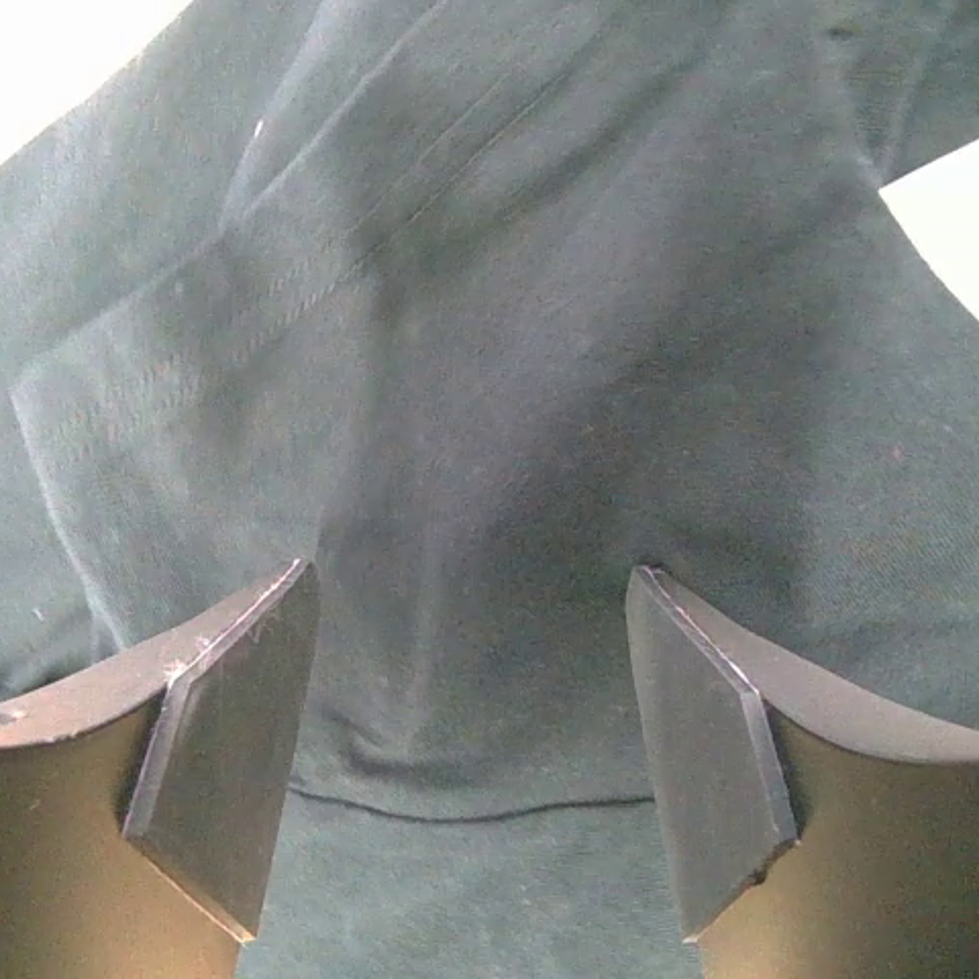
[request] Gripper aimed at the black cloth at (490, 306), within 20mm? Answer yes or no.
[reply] No
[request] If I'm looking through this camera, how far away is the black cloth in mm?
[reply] Roughly 149mm
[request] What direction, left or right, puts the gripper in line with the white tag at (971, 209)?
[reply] Right
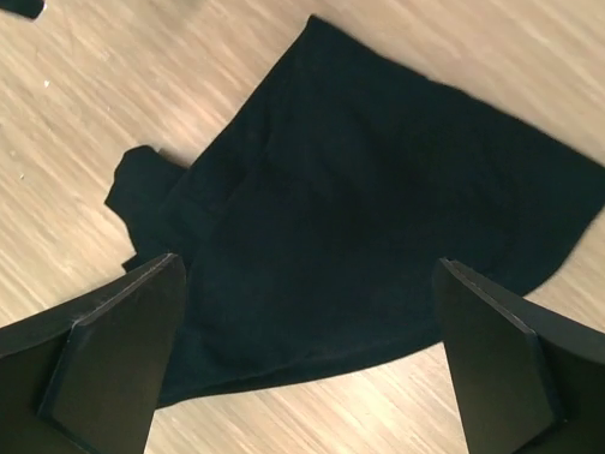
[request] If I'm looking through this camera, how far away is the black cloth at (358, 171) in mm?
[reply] Roughly 324mm
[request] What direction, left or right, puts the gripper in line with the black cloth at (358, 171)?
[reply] Right
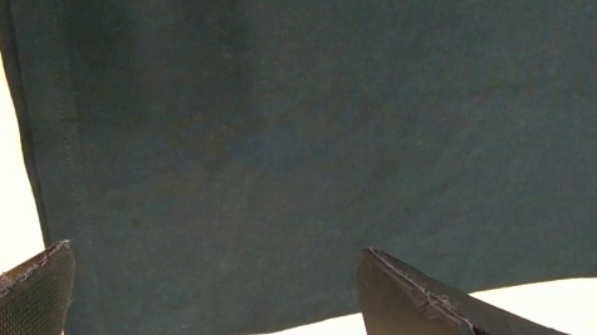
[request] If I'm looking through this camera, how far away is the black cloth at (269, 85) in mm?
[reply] Roughly 216mm
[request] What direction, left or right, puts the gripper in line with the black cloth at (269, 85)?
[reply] Right
